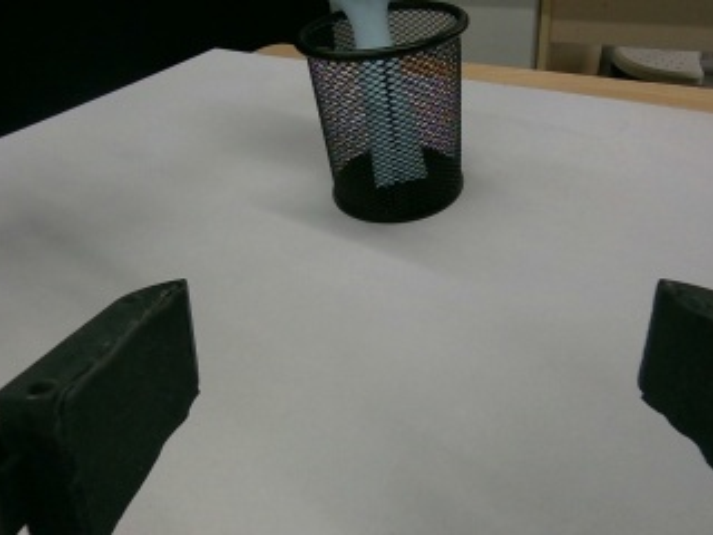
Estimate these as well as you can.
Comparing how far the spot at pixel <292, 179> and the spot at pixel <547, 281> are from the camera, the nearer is the spot at pixel <547, 281>.
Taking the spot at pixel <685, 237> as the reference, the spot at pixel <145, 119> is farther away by 23.7 cm.
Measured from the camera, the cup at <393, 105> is 23.6 cm away.
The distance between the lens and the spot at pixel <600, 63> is 181.2 cm.
